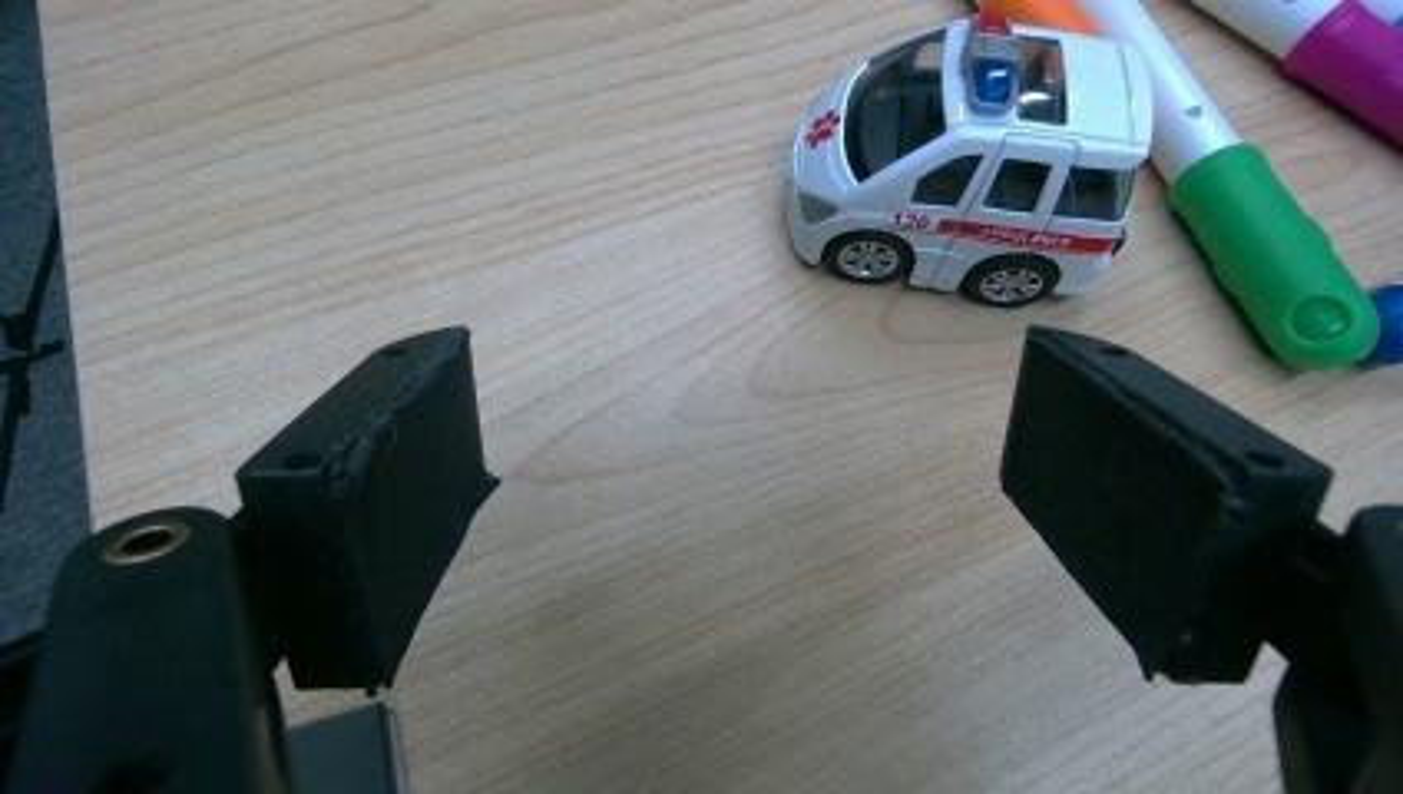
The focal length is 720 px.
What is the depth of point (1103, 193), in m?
0.124
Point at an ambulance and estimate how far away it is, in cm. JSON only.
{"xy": [974, 157], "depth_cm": 12.0}
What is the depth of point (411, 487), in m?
0.080
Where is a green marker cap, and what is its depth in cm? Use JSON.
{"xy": [1272, 256], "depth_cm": 13.9}
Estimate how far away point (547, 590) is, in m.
0.123
